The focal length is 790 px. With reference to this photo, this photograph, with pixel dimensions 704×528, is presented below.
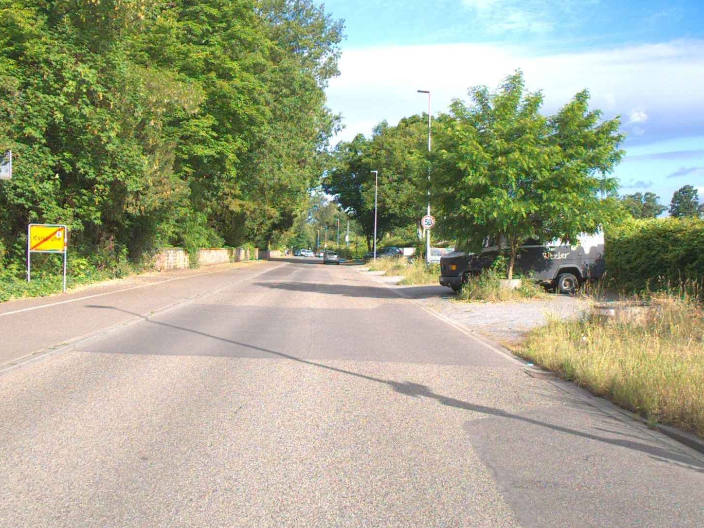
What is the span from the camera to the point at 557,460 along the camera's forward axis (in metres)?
5.93

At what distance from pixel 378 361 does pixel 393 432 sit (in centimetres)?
392

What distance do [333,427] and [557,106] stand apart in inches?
680

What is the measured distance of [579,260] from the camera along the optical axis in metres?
26.0

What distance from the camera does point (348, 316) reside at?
17.0 meters

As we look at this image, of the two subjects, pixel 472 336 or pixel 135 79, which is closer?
pixel 472 336

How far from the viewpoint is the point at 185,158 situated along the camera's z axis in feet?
137

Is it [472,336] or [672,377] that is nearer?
[672,377]

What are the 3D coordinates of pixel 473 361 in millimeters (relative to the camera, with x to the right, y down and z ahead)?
(1671, 1282, 10913)

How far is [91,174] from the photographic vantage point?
74.8 feet

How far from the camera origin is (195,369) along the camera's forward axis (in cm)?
942

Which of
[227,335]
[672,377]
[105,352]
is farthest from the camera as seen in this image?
[227,335]

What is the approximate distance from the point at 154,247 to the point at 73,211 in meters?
13.4

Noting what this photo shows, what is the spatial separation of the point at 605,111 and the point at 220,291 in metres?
12.8

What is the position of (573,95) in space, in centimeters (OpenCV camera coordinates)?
(625, -454, 2246)

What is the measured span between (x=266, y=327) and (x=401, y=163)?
199 feet

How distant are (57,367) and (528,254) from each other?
62.5ft

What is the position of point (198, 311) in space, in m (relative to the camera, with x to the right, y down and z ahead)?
(-3.40, 1.01, 17.31)

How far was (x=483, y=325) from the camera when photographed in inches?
627

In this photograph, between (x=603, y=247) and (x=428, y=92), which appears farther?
(x=428, y=92)

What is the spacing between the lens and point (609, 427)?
7.06 metres

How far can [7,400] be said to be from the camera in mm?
7393

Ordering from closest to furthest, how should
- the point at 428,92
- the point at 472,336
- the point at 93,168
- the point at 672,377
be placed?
the point at 672,377
the point at 472,336
the point at 93,168
the point at 428,92
